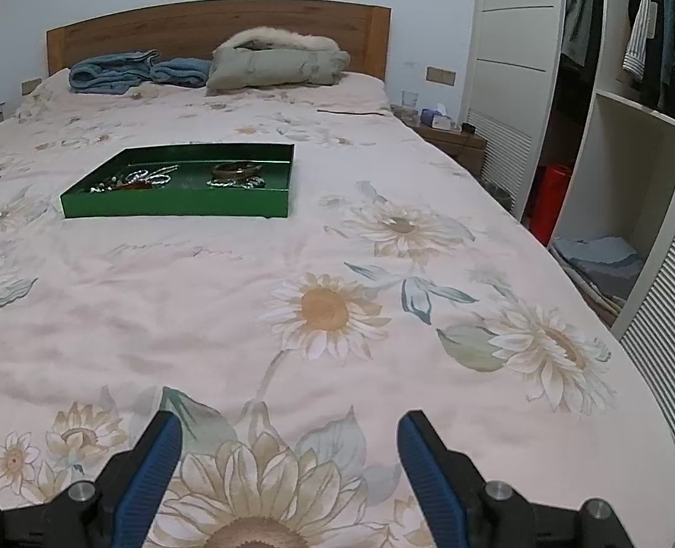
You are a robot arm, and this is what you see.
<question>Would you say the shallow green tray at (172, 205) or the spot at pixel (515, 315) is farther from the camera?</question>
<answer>the shallow green tray at (172, 205)</answer>
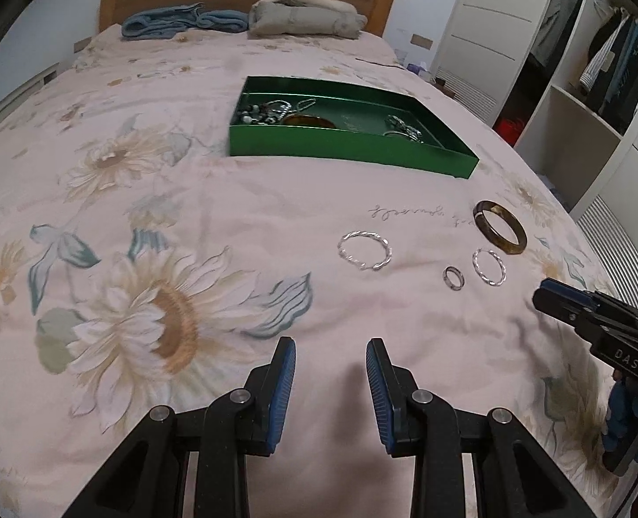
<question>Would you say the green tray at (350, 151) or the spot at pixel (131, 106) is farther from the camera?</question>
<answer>the spot at pixel (131, 106)</answer>
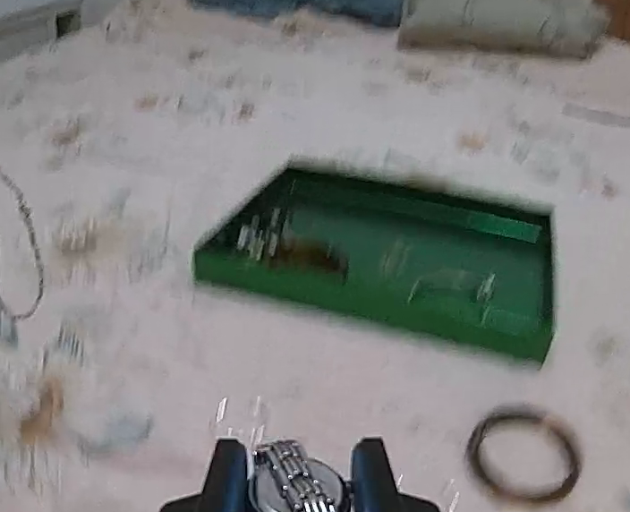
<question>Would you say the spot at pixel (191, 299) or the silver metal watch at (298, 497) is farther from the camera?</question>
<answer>the spot at pixel (191, 299)</answer>
